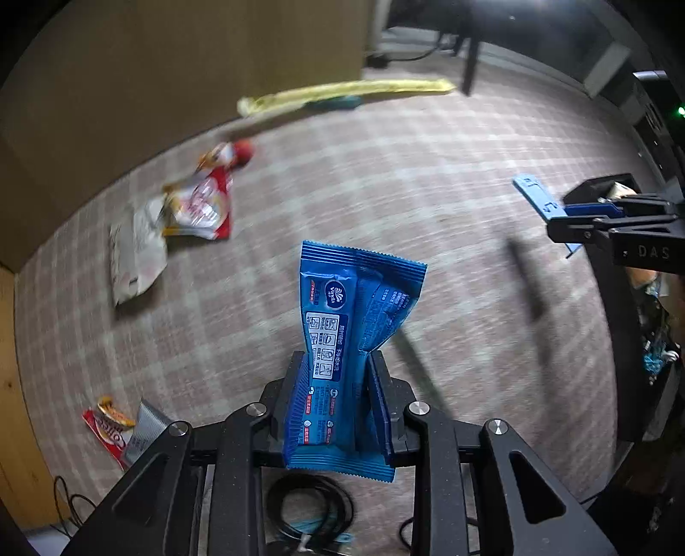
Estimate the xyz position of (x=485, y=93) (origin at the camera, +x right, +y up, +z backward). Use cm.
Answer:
(23.1, 30.9, -28.5)

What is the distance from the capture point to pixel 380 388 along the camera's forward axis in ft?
0.290

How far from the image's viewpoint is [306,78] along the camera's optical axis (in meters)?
0.250

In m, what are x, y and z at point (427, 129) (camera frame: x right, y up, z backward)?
(0.100, 0.179, -0.248)

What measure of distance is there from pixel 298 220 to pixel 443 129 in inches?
8.10

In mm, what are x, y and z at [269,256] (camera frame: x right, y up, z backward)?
(-57, 25, -204)

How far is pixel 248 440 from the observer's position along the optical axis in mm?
61

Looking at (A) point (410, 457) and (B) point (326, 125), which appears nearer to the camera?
(A) point (410, 457)

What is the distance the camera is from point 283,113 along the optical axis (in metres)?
0.241

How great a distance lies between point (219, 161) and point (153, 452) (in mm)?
253

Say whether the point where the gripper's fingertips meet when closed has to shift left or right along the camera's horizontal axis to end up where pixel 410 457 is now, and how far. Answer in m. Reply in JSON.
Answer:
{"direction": "right", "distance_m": 0.021}

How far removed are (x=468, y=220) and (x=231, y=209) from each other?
218 millimetres

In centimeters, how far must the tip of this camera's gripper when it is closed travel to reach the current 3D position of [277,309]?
8.2

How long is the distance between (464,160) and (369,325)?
0.780ft

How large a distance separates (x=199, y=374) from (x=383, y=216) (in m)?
0.202

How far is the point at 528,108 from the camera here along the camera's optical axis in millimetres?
293

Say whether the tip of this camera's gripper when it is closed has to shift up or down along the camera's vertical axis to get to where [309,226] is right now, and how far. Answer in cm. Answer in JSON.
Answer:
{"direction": "up", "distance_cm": 8.4}

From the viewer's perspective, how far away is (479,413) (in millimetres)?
186

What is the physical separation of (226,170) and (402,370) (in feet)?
0.784

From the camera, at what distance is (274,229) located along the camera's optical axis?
0.687 ft

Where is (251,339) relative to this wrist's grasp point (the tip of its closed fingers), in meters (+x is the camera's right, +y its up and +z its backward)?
(-0.067, -0.005, -0.059)

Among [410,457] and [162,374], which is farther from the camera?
[162,374]

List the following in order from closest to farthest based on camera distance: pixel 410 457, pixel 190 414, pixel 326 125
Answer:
pixel 410 457 → pixel 190 414 → pixel 326 125

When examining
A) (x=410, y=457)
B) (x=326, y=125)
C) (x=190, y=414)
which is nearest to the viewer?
(x=410, y=457)

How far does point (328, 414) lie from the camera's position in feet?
0.355

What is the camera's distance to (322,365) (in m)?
0.113

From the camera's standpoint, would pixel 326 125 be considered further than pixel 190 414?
Yes
